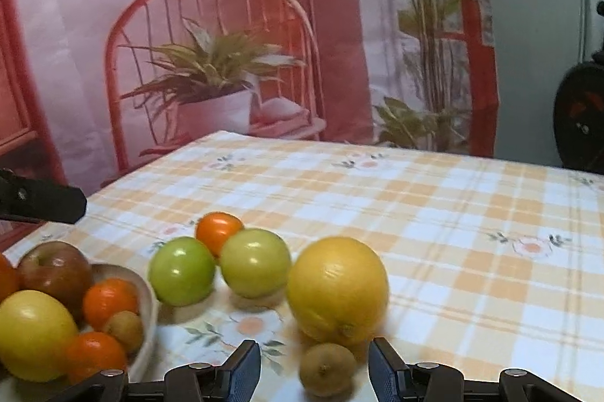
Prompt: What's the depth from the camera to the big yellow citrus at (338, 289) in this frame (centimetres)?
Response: 19.3

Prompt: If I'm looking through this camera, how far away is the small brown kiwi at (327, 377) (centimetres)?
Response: 17.8

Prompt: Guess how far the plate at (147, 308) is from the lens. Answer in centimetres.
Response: 23.8

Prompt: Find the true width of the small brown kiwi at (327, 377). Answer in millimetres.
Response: 27

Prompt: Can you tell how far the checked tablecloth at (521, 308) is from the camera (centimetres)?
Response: 21.8

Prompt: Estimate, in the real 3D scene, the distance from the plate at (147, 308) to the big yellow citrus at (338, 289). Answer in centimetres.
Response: 12.7

